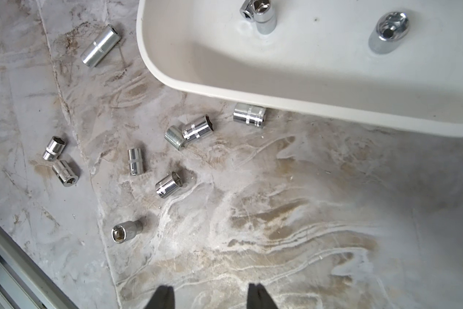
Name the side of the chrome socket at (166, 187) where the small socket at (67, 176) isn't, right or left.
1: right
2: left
1
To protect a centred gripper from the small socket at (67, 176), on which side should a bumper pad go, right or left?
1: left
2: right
1
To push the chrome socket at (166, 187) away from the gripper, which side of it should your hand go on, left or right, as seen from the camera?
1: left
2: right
2
